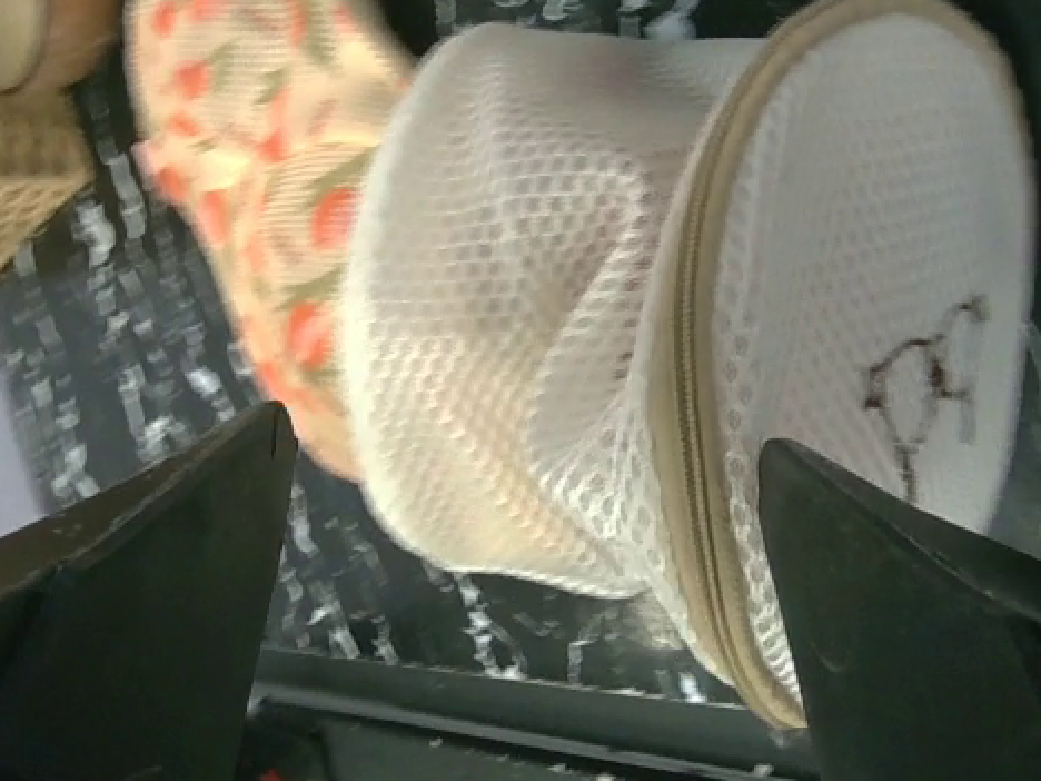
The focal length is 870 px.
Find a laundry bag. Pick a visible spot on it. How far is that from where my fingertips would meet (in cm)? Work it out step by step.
Where the fingertips would meet: pixel (516, 459), depth ≈ 14.9 cm
Laundry bag: pixel (559, 268), depth ≈ 19.3 cm
Ahead = object depth - fingertip depth = 19.3 - 14.9 = 4.4 cm
Right of the fingertips ≈ 0.9 cm
Down from the fingertips ≈ -3.6 cm
Total distance = √(ahead² + right² + down²) = √(4.4² + 0.9² + (-3.6)²) = 5.8 cm
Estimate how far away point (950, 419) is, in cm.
21.3
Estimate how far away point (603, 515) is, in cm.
16.6
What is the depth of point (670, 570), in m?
0.160
